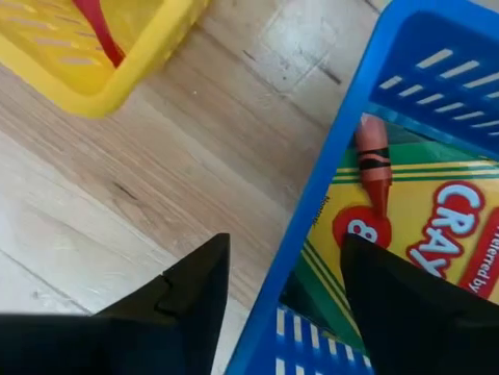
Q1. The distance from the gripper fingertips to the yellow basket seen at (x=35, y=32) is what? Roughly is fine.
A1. 9 cm

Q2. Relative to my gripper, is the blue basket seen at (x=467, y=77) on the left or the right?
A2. Right

